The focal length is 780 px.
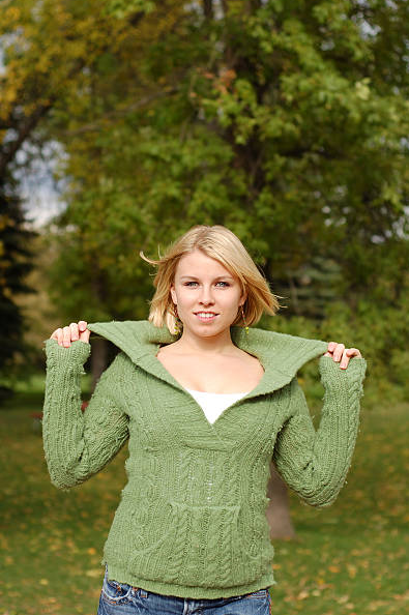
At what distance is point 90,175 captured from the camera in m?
11.4

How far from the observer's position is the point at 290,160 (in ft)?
31.6

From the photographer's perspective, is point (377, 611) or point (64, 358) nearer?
point (64, 358)

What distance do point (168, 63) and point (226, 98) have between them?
77.4 inches

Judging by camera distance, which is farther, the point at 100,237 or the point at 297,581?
the point at 100,237

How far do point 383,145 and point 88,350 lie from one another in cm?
568

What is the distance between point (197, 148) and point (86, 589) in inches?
171

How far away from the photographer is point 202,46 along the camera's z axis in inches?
329

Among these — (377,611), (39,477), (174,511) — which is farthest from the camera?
(39,477)

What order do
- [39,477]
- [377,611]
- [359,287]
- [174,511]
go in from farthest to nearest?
[39,477]
[359,287]
[377,611]
[174,511]

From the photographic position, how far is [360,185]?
806 cm

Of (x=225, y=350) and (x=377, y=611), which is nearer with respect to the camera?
(x=225, y=350)

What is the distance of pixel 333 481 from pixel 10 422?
18.7m

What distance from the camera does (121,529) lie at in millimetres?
2351

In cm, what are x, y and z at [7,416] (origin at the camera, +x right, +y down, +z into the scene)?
(-545, 303, 2151)

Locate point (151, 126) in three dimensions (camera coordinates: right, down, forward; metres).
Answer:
(-0.62, -2.11, 9.08)

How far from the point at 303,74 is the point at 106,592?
596 centimetres

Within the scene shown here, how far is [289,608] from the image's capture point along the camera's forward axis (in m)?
6.61

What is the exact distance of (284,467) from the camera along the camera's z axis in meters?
2.52

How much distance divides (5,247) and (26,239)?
86 cm

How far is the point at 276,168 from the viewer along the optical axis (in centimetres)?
785

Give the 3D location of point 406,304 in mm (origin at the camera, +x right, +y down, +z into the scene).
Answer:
(2100, -27, 8084)

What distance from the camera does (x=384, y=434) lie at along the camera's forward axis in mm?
18582
